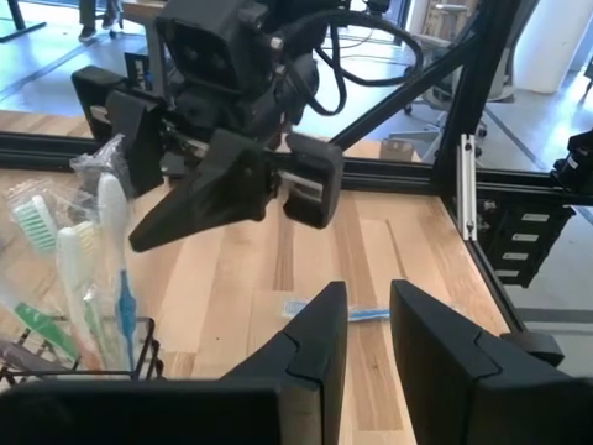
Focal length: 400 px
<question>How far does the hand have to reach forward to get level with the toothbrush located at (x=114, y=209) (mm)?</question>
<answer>That'd be 92 mm.</answer>
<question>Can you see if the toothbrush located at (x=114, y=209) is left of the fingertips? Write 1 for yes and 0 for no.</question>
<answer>1</answer>
